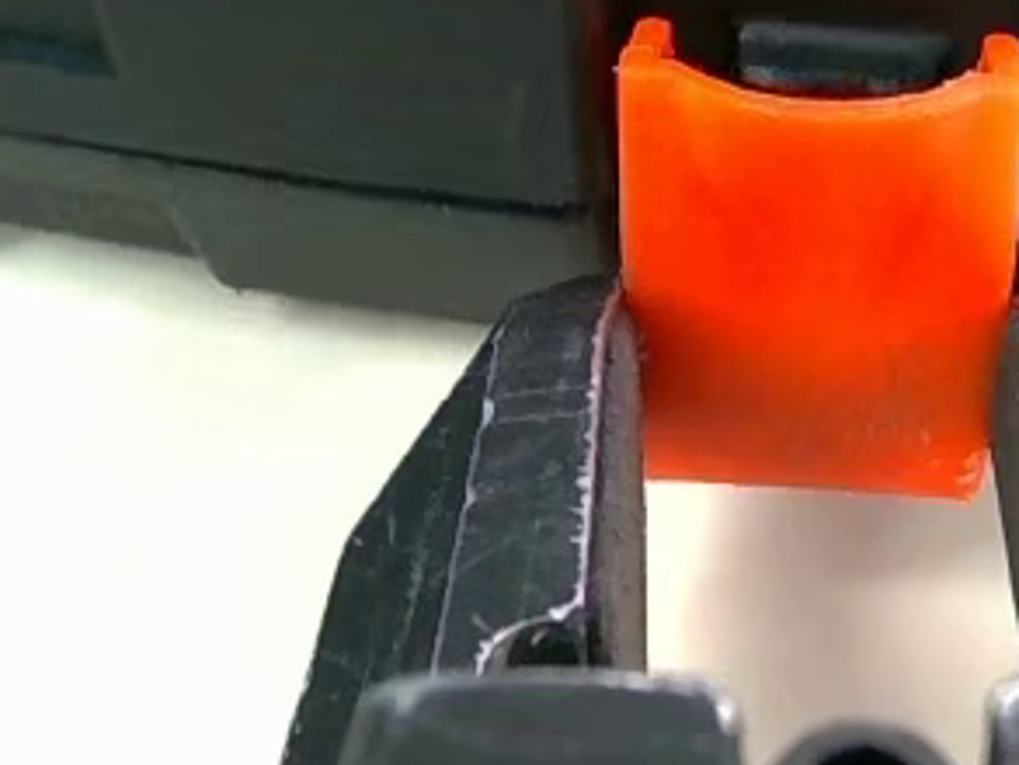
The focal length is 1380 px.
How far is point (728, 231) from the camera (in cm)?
9.4
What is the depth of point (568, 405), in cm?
7.8
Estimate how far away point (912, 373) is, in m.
0.099
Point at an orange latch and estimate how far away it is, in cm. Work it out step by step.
Position in the image: (819, 245)
Endpoints: (623, 251), (1012, 267)
Size in pixels = sqrt((1012 - 623)^2 + (267 - 251)^2) = 389 px
Physical size ≈ 2.7 cm
Depth = focal length * physical size / size in pixels = 1380 * 2.7 / 389 = 9.6 cm
